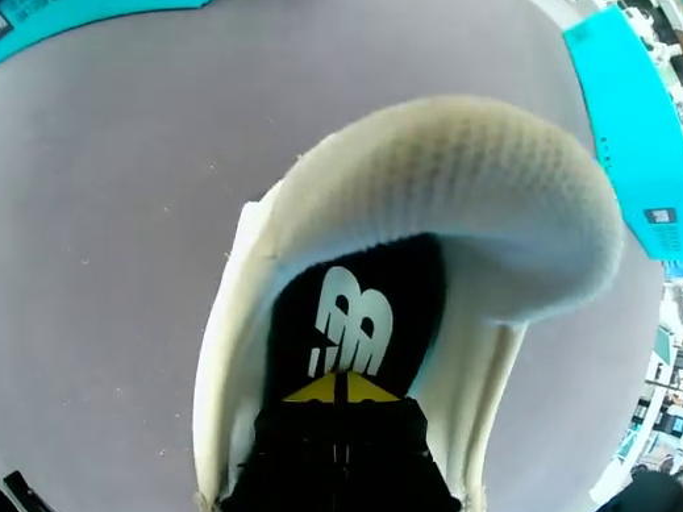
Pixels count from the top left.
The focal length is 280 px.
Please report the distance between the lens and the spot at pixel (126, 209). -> Somewhere near 10.9 cm.
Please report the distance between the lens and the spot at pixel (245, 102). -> Somewhere near 12.3 cm.
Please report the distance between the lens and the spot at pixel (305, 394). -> Somewhere near 8.0 cm.
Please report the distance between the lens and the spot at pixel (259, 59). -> Somewhere near 12.4 cm.
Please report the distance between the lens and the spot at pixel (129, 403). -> Somewhere near 10.6 cm.
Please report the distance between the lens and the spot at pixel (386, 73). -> Somewhere near 14.2 cm.
